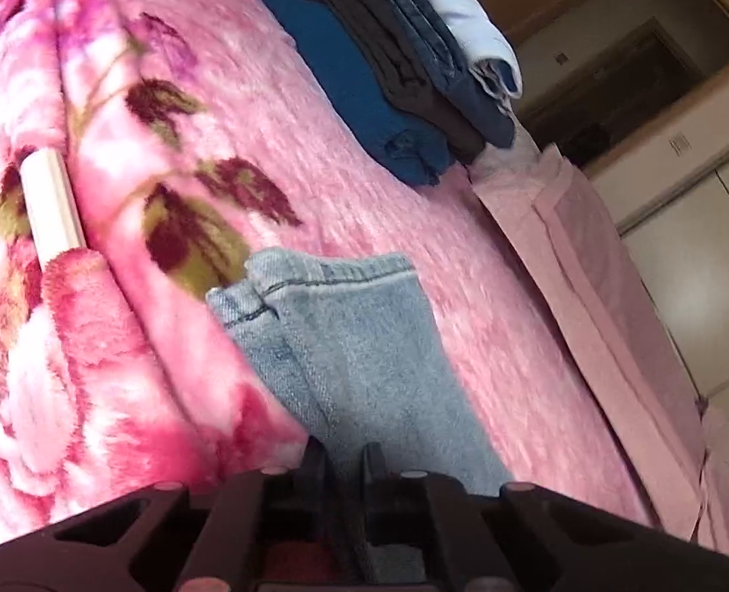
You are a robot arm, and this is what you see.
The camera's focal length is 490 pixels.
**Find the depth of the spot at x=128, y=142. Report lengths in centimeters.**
16.9 centimeters, roughly.

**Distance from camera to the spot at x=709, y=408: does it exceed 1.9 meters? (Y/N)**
N.

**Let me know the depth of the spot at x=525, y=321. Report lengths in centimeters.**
It's 65.1 centimeters away.

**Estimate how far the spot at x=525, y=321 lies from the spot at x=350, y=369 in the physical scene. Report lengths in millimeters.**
Straight line: 520 millimeters.

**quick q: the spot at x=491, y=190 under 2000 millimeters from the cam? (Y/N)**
Y.

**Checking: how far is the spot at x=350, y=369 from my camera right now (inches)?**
It's about 7.2 inches away.

